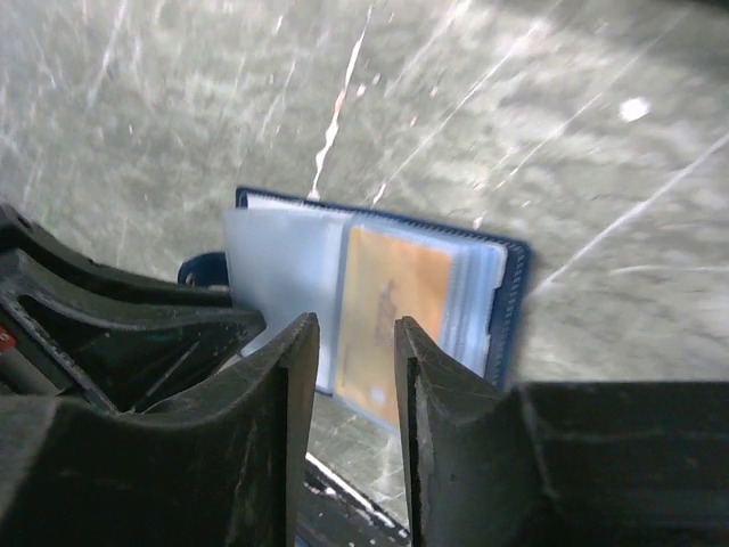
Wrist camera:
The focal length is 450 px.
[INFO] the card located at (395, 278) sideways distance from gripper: right 1.3 cm
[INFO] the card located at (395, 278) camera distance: 20.3 cm
